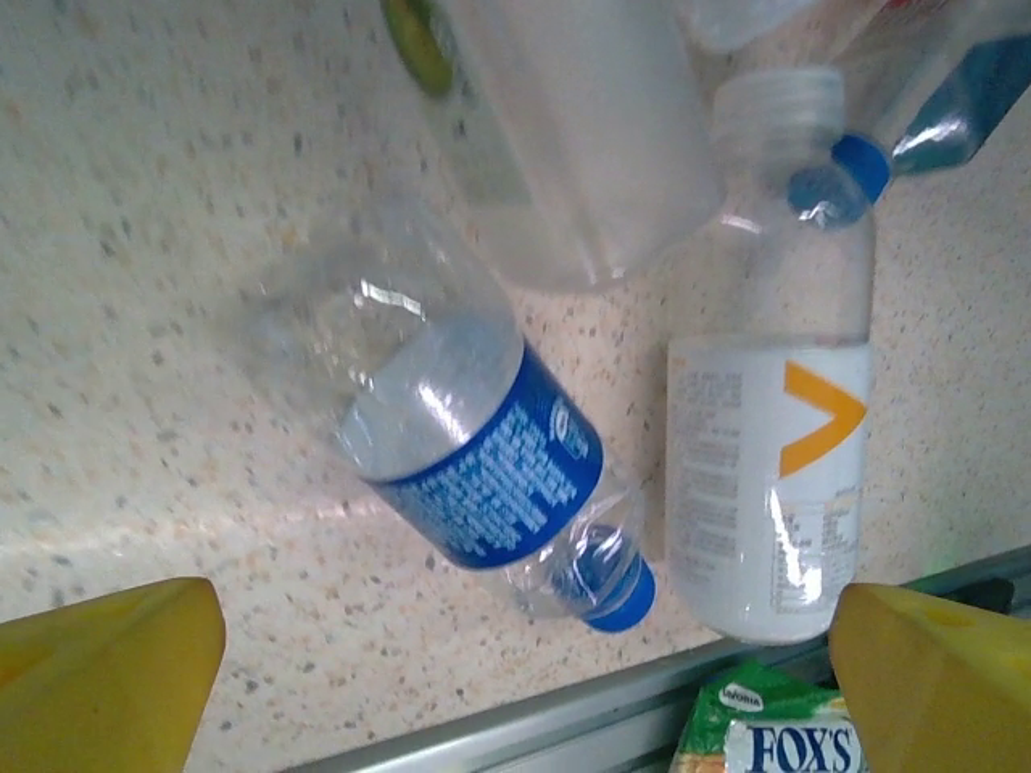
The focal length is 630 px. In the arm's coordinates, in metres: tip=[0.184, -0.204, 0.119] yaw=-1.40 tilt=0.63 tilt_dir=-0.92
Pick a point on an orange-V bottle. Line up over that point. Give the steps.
Orange-V bottle: pixel (772, 467)
Where the gripper would land: (382, 492)
Offset right in the picture ≈ 0.120 m
Offset up in the picture ≈ -0.012 m (measured parallel to the ground, though from here the point appears above the landing spot)
Picture right, in the arm's axes = (cos(yaw), sin(yaw)) = (cos(-1.40), sin(-1.40)) = (0.170, -0.985)
Picture up, in the arm's axes = (-sin(yaw), cos(yaw)) = (0.985, 0.170)
Move = offset right * picture right + offset up * picture up = 0.120 * (0.170, -0.985) + (-0.012) * (0.985, 0.170) = (0.009, -0.120) m
Goal = tip + move = (0.184, -0.204) + (0.009, -0.120) = (0.193, -0.324) m
Distance to move = sqrt(0.009^2 + (-0.120)^2) = 0.120 m
Lined up to begin with (within 0.02 m)? 0.120 >= 0.02, so no
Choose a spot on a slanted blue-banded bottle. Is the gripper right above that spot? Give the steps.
Slanted blue-banded bottle: pixel (485, 453)
Where the gripper would land: (382, 492)
Offset right in the picture ≈ 0.019 m
Offset up in the picture ≈ 0.010 m
Picture right, in the arm's axes = (cos(yaw), sin(yaw)) = (cos(-1.40), sin(-1.40)) = (0.170, -0.985)
Picture up, in the arm's axes = (-sin(yaw), cos(yaw)) = (0.985, 0.170)
Move = offset right * picture right + offset up * picture up = 0.019 * (0.170, -0.985) + 0.010 * (0.985, 0.170) = (0.013, -0.017) m
Goal = tip + move = (0.184, -0.204) + (0.013, -0.017) = (0.197, -0.221) m
Distance to move = sqrt(0.013^2 + (-0.017)^2) = 0.021 m
Lined up (within 0.02 m)? 0.021 >= 0.02, so no
